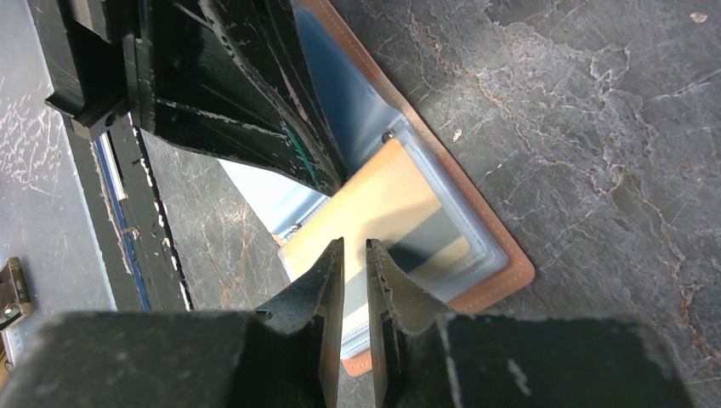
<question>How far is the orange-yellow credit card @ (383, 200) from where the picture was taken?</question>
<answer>Approximately 15.3 cm</answer>
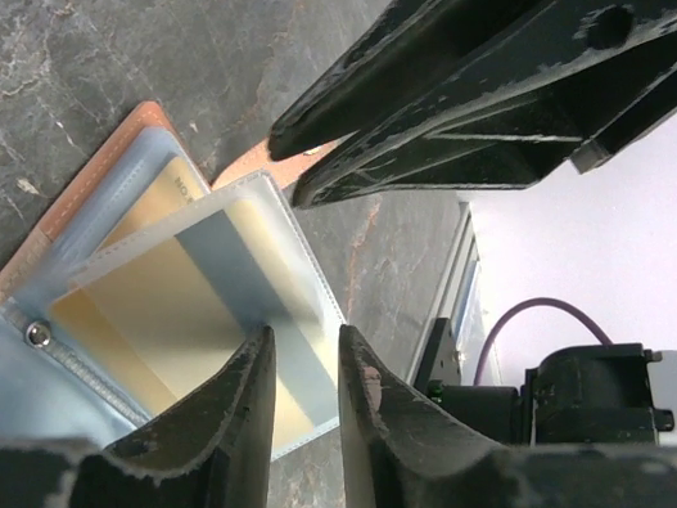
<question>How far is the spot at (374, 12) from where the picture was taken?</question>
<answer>Approximately 39.3 cm</answer>
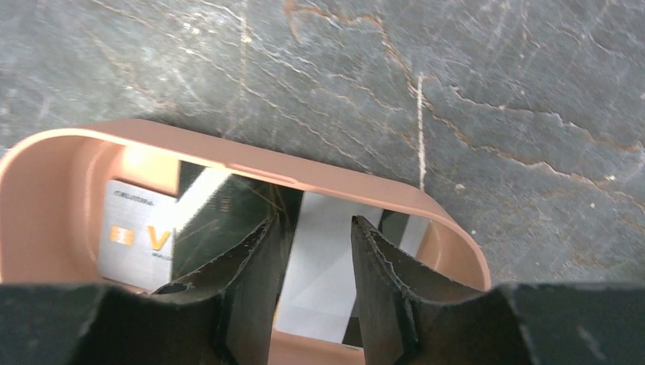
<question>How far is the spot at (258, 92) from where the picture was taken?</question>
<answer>Approximately 15.2 cm</answer>
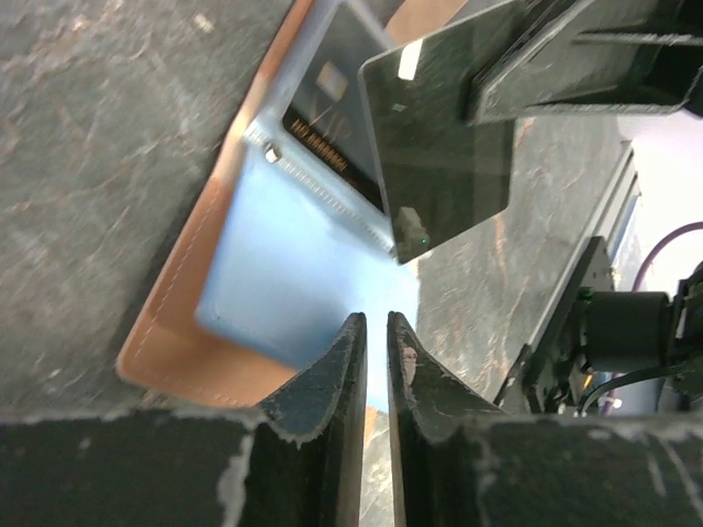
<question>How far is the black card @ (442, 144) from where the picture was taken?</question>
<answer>Approximately 14.9 cm</answer>
